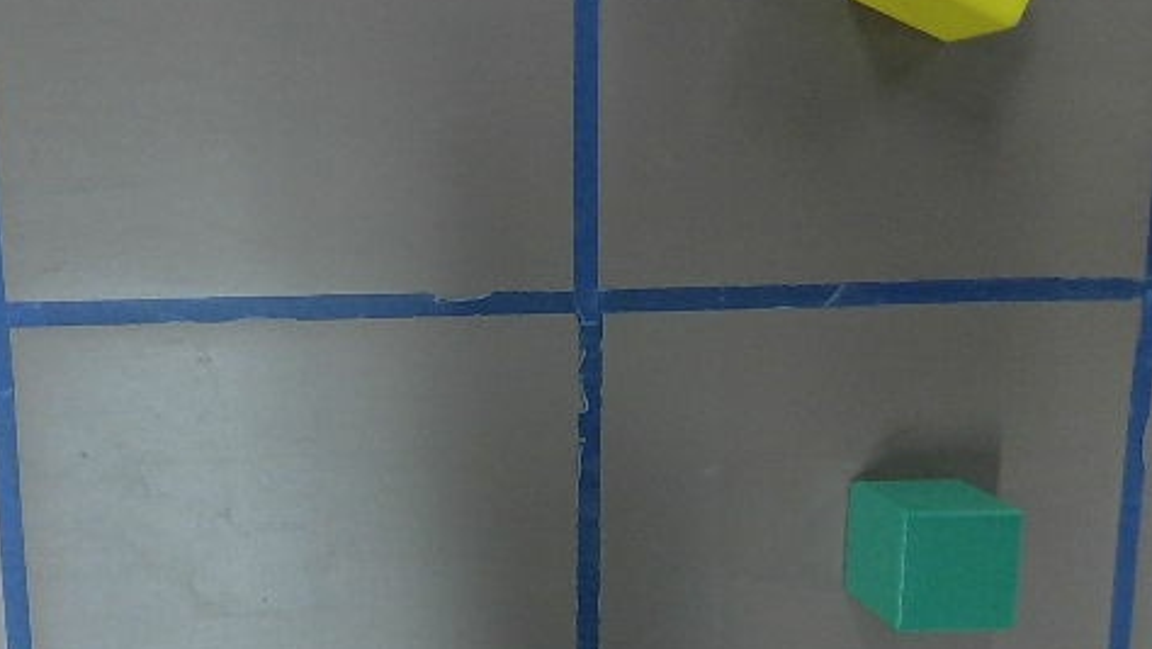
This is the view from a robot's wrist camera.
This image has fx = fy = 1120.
Planning a pinch grasp on the green cube seen at 934,555: how wide is it (centimetres)? Digits only.
Answer: 6.8
distance camera the green cube seen at 934,555
Measure in centimetres. Digits only.
Answer: 43.9
